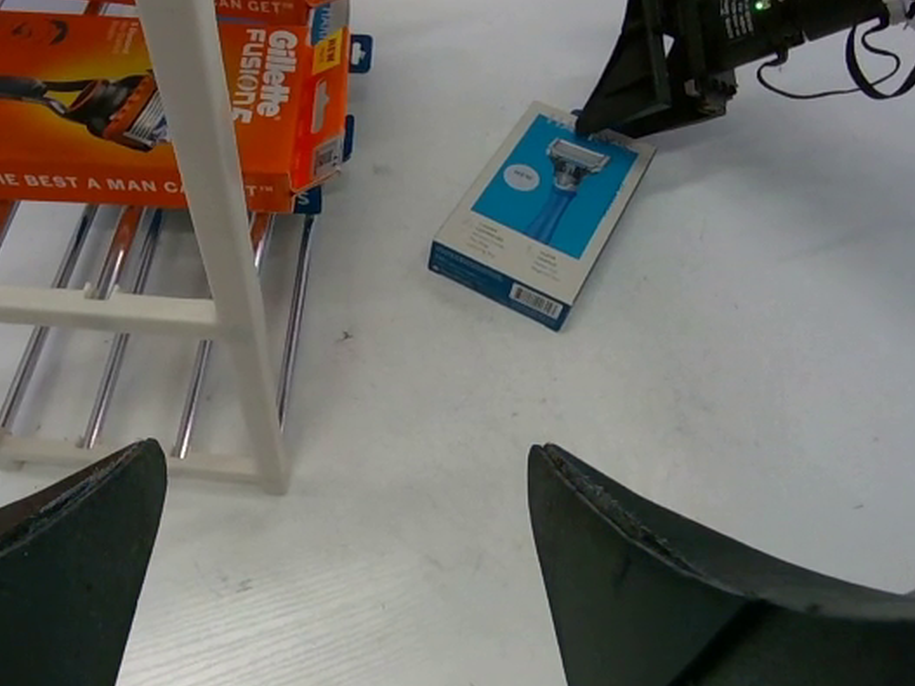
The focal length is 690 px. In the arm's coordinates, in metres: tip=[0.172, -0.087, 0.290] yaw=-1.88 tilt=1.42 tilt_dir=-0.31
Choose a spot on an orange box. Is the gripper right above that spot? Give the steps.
Orange box: pixel (18, 106)
Where the gripper would land: (341, 655)
Offset right in the image ≈ -0.148 m
Offset up in the image ≈ 0.183 m
Image right, in the arm's axes = (cos(yaw), sin(yaw)) = (cos(-1.88), sin(-1.88)) = (-0.304, -0.953)
Image up, in the arm's axes = (-sin(yaw), cos(yaw)) = (0.953, -0.304)
Move = offset right × image right + offset up × image up = -0.148 × (-0.304, -0.953) + 0.183 × (0.953, -0.304) = (0.219, 0.085) m
Target = tip + move = (0.172, -0.087) + (0.219, 0.085) = (0.391, -0.002) m
Distance to move = √(0.219² + 0.085²) = 0.235 m
Lined up (within 0.02 m)? 0.235 ≥ 0.02, so no
